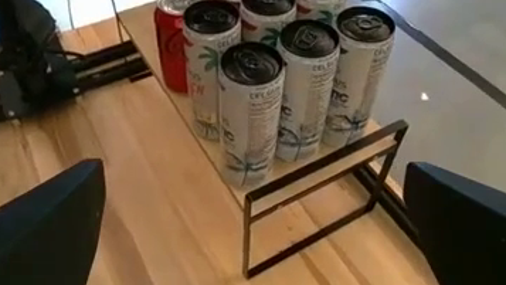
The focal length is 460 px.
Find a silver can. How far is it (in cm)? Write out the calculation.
Position in the image: (268, 0)
Opposite edges: (241, 16), (295, 16)
Apparent span = 295 − 241 = 54 px
True span ≈ 5.3 cm
Distance = focal length × true span / apparent span = 460 × 5.3 / 54 = 45.1 cm
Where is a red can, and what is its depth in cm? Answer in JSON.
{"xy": [167, 19], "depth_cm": 51.2}
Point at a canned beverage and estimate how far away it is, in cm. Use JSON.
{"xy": [309, 40], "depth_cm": 41.6}
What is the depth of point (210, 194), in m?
0.652
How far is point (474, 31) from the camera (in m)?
2.297
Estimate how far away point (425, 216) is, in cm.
9.8
